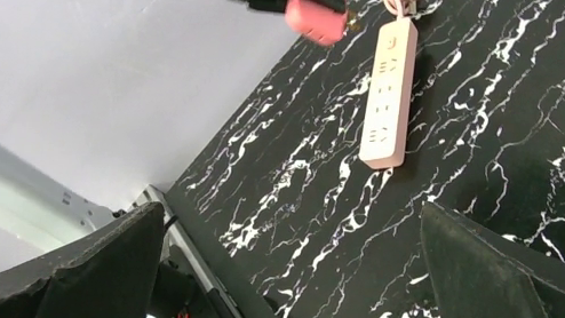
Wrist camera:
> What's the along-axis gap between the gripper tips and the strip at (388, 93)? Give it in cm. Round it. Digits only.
31
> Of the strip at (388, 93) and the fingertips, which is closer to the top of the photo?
the strip at (388, 93)
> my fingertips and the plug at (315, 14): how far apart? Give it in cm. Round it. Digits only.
28
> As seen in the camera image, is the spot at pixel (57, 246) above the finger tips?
no
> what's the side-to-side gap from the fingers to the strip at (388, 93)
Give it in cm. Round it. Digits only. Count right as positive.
11
